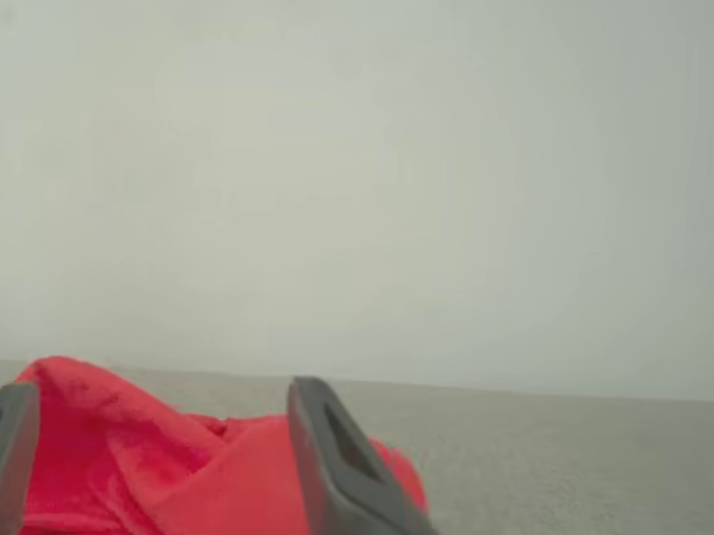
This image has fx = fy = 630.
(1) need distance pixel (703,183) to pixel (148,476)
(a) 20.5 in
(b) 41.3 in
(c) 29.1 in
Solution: a
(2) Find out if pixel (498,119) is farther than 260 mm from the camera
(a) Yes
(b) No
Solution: a
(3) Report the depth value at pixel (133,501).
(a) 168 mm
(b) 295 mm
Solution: a
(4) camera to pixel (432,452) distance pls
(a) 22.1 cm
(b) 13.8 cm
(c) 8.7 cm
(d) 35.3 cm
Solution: d
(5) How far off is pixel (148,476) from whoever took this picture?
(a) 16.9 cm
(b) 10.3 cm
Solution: a
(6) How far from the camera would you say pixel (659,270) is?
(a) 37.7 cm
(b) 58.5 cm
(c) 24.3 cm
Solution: b
